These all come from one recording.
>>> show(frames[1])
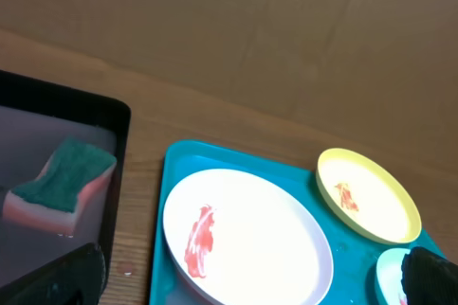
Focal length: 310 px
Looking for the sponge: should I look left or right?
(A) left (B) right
A
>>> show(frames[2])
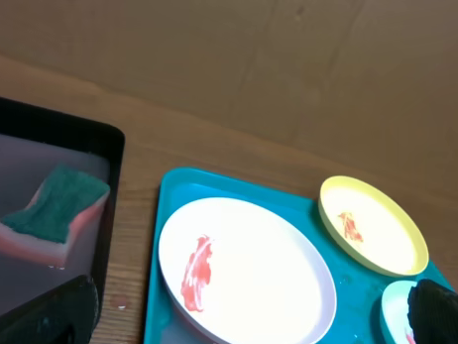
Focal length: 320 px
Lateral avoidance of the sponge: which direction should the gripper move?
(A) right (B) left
A
